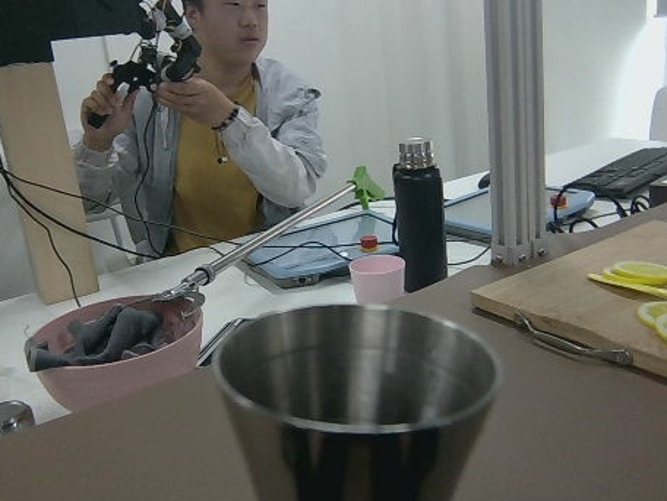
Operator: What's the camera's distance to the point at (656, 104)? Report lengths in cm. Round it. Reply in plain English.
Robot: The picture puts the point at (656, 104) at a depth of 275 centimeters.
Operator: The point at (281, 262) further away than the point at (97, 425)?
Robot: Yes.
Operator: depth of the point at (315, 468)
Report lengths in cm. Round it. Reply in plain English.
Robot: Seen from the camera, the point at (315, 468) lies at a depth of 10 centimeters.
